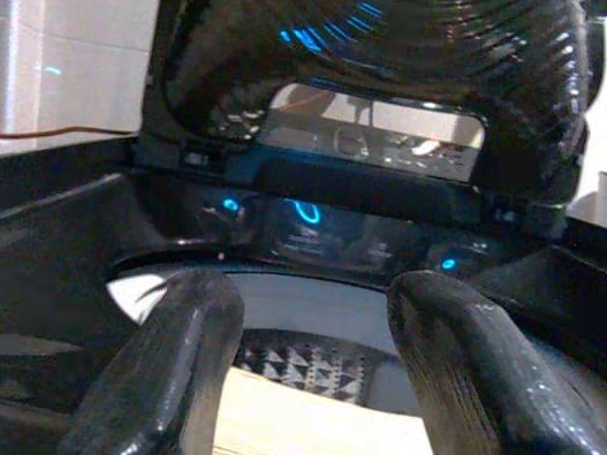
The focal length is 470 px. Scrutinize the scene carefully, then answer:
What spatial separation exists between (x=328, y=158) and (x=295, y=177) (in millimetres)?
48

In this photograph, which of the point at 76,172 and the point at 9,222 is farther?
the point at 76,172

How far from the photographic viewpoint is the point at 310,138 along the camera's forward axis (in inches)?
24.24

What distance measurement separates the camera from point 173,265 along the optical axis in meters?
0.557

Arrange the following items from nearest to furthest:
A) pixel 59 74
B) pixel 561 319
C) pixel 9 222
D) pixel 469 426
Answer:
pixel 469 426 < pixel 9 222 < pixel 561 319 < pixel 59 74

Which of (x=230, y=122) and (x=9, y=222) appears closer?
(x=9, y=222)

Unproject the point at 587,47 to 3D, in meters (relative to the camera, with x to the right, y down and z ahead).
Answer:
(0.307, -0.194, 0.518)

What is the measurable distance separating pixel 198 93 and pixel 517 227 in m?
0.419

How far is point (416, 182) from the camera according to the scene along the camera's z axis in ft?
1.906

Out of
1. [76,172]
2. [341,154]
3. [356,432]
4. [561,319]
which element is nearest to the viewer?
[356,432]

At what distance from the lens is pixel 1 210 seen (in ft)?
0.932

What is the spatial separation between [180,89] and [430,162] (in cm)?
32.1

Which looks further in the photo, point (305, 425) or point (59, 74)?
point (59, 74)

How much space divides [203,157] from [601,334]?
463 millimetres

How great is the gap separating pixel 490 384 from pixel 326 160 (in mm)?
530

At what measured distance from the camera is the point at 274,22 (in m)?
0.492

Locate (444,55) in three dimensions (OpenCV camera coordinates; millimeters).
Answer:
(147, -179, 496)

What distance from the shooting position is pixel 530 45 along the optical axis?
0.494 m

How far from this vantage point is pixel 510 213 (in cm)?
58.4

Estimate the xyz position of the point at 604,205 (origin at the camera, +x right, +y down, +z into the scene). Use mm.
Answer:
(569, -41, 901)

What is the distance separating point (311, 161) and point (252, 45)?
151 millimetres

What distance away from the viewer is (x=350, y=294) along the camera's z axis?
65.1cm

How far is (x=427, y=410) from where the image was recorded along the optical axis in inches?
3.38
